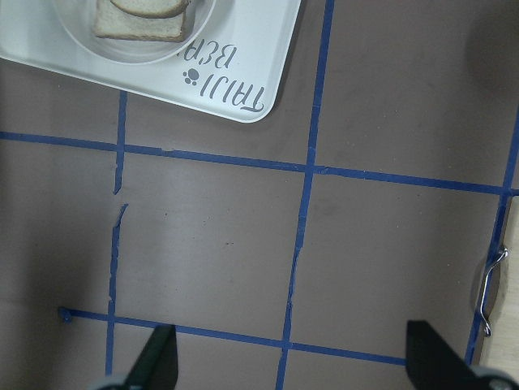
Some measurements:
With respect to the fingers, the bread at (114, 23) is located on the left.
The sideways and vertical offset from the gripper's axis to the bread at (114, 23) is 0.187 meters left and 0.228 meters up.
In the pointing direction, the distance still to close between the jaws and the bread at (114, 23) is 0.315 meters.
